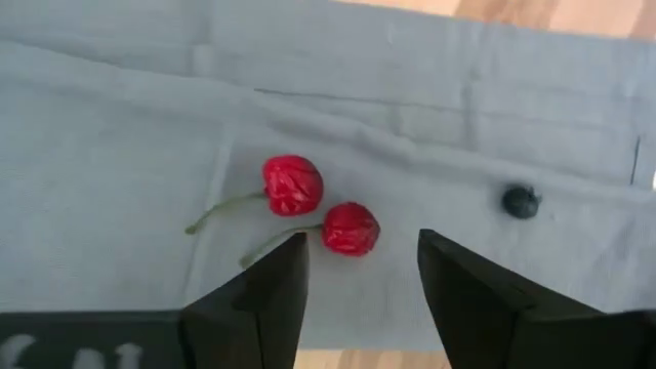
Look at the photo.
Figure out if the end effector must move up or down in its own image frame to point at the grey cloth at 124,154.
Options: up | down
up
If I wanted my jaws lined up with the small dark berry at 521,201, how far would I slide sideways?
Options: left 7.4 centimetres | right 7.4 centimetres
right 7.4 centimetres
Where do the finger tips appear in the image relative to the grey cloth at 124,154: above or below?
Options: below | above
below
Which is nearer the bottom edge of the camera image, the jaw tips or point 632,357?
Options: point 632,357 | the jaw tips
point 632,357
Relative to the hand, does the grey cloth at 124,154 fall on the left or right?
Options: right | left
left
